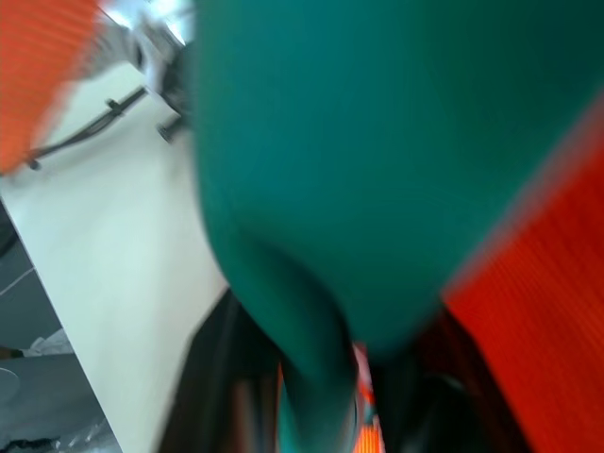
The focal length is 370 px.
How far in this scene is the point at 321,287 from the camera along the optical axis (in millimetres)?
59

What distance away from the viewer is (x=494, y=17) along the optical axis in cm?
4.4

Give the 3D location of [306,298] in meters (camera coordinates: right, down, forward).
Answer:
(0.001, 0.011, 0.059)

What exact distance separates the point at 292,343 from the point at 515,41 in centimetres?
5.3

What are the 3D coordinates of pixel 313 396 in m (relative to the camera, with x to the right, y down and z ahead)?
(0.003, 0.031, 0.067)

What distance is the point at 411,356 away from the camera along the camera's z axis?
0.059m

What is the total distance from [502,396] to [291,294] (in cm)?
3.7

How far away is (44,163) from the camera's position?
0.339 m

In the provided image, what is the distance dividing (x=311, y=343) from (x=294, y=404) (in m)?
0.017

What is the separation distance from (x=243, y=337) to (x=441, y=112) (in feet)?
0.143

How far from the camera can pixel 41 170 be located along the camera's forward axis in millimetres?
336

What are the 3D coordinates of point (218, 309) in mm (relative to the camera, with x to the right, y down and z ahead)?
(-13, 14, 62)

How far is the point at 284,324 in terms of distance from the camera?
0.198 ft

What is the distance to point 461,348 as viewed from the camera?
0.198ft

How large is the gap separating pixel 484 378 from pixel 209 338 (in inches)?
1.73

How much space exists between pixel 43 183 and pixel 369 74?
36.2 cm

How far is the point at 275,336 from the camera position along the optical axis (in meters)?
0.062

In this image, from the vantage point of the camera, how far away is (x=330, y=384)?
65 millimetres
